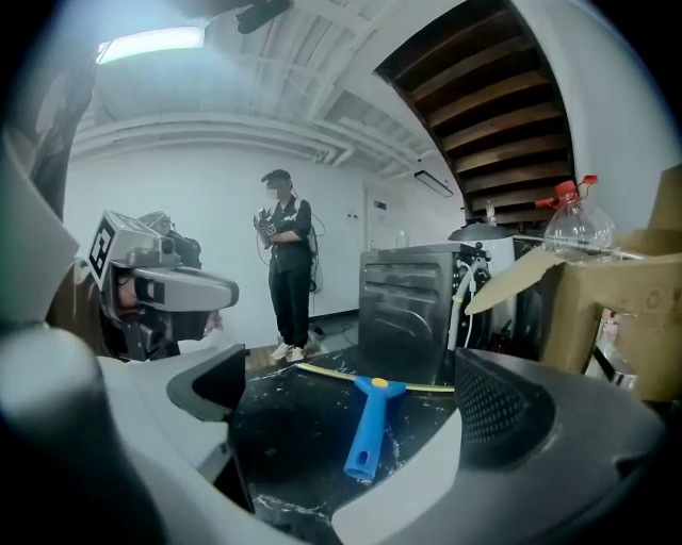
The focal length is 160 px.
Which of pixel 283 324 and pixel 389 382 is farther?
pixel 283 324

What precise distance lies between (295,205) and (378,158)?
5.335 ft

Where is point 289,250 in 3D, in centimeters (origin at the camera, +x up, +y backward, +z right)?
(16.1, -126.8, -43.0)

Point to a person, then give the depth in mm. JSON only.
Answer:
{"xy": [282, 266], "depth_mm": 1268}

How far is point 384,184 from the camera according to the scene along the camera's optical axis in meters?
2.60

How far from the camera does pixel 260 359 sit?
4.749ft

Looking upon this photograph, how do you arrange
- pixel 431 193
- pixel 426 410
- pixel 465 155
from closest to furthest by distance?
pixel 426 410 < pixel 465 155 < pixel 431 193

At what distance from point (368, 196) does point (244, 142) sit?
74.11 inches

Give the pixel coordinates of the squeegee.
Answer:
(368, 426)

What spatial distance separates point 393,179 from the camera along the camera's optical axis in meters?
2.57

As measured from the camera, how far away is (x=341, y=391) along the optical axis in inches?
9.34

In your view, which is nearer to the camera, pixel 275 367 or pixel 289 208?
pixel 275 367

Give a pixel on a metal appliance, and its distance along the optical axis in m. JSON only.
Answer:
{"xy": [410, 309], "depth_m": 0.608}

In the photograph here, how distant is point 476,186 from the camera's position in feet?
4.49

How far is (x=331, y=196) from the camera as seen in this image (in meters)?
2.14

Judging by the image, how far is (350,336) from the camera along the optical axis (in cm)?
173.6

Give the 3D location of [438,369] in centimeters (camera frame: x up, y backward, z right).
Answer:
(-22.5, -29.8, 21.7)

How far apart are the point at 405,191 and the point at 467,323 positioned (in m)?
3.07

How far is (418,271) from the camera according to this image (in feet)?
1.90

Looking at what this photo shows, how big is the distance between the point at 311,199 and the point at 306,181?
262 millimetres
